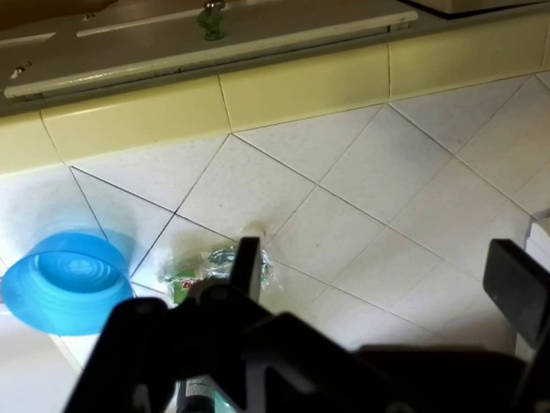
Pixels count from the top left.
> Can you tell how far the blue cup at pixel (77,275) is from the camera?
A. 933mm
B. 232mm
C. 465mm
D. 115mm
C
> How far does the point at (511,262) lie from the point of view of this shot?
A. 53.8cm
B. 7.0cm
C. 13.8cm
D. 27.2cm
C
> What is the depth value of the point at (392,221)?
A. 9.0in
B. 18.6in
B
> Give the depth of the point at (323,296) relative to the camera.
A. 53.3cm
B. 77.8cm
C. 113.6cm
A
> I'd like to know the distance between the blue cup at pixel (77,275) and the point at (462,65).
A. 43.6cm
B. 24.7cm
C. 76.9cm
A
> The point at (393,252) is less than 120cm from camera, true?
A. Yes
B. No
A
